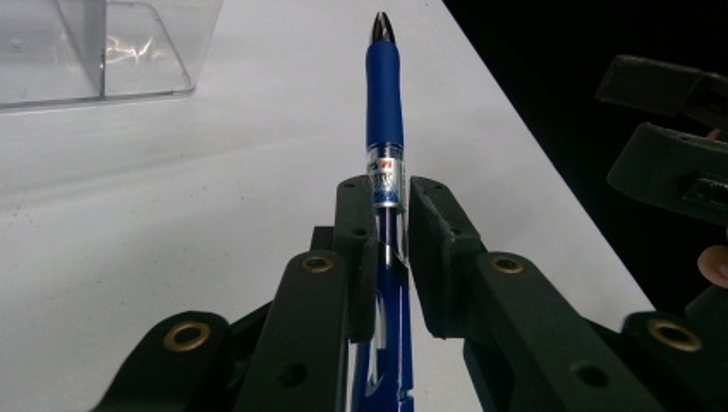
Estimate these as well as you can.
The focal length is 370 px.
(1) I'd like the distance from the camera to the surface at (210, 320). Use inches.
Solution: The surface at (210, 320) sits about 2.4 inches away.
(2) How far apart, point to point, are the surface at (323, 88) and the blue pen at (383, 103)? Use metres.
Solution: Roughly 0.146 metres in a straight line.
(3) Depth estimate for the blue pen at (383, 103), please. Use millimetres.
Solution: It's about 104 millimetres away.
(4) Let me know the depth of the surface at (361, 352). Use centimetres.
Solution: 8.4 centimetres.
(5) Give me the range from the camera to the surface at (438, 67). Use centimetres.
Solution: The camera is 33.6 centimetres from the surface at (438, 67).
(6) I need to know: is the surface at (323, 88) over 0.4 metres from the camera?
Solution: No.
